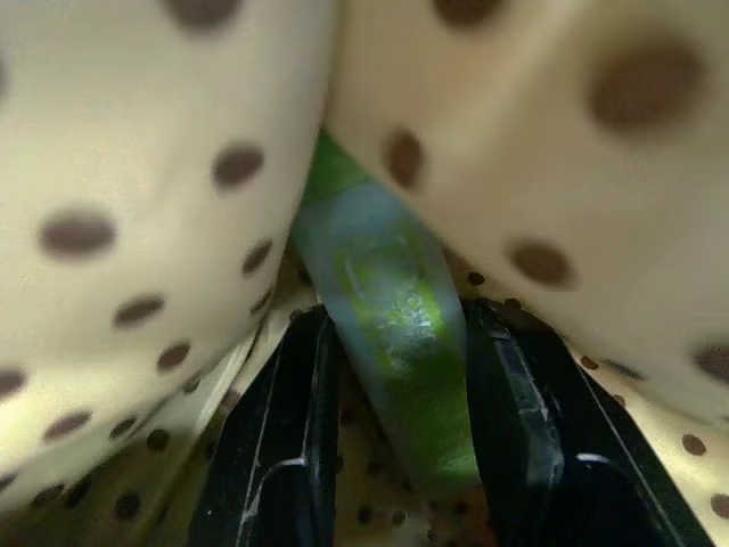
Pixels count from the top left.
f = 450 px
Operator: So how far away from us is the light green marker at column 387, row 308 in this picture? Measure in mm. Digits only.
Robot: 85
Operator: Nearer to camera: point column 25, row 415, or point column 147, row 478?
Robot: point column 25, row 415
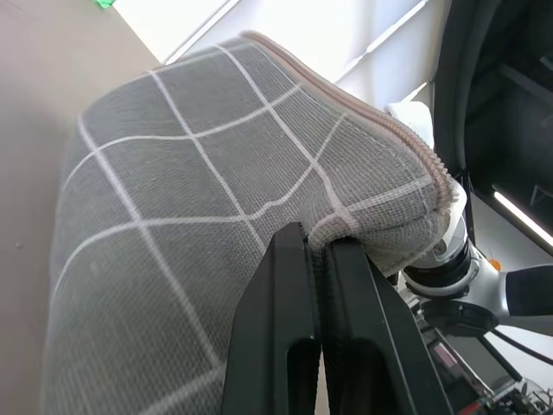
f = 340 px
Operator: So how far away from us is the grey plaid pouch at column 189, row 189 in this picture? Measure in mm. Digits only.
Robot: 121
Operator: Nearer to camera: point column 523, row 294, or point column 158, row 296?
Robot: point column 158, row 296
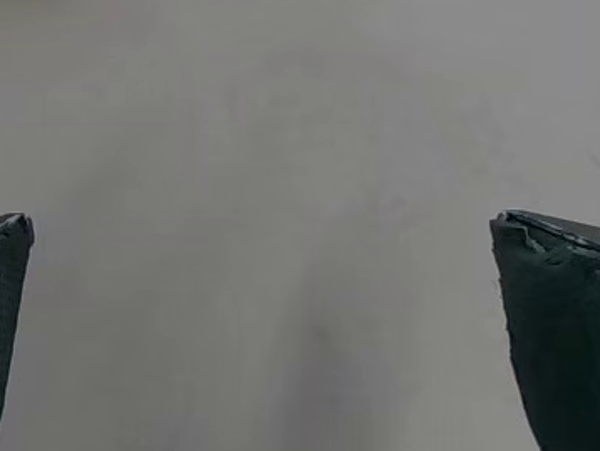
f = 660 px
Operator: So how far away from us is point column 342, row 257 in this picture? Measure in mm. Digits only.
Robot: 172
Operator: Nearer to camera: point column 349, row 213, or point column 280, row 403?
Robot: point column 280, row 403
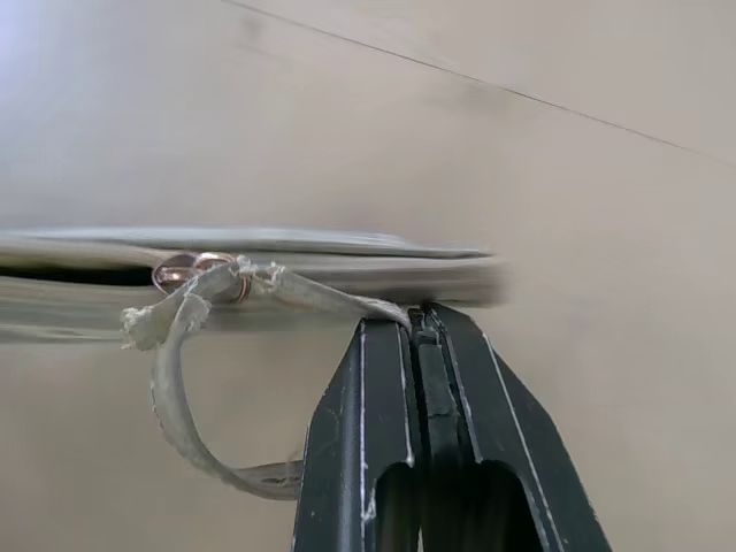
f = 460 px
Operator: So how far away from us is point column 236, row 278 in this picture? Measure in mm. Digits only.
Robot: 80
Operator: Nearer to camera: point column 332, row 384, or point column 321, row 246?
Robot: point column 332, row 384
